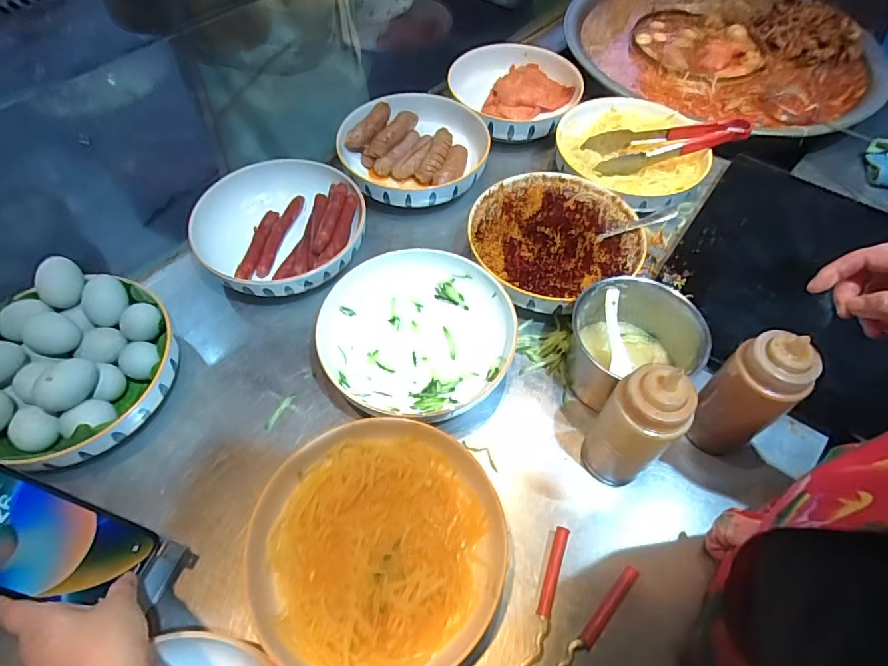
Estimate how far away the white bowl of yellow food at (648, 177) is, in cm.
77.0
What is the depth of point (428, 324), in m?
0.56
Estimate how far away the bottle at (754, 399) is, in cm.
47.8
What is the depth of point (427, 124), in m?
0.73
